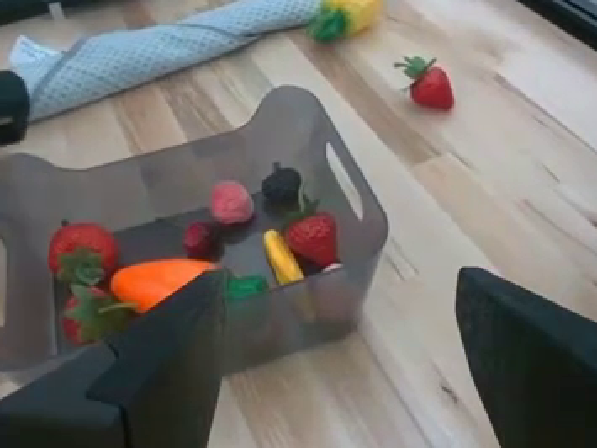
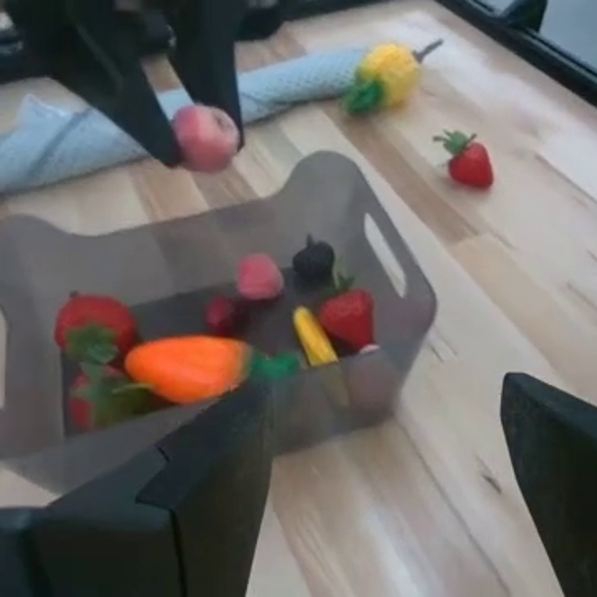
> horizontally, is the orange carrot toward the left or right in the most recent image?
Left.
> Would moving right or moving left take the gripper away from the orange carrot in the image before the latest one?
Right.
